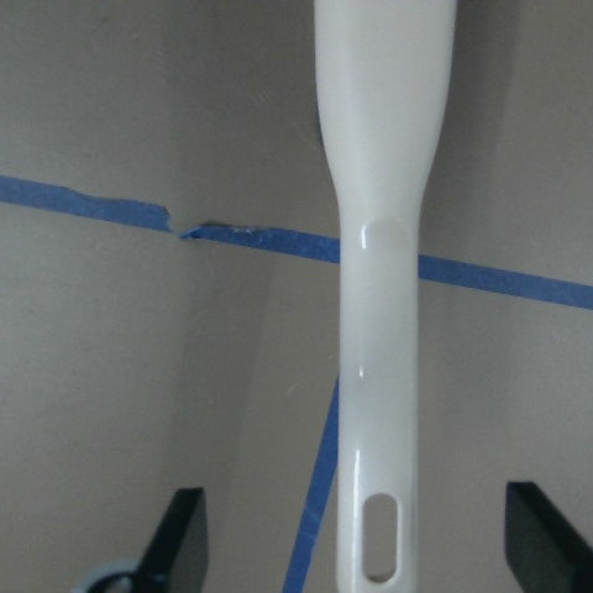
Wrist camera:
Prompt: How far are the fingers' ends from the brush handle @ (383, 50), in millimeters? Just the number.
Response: 124

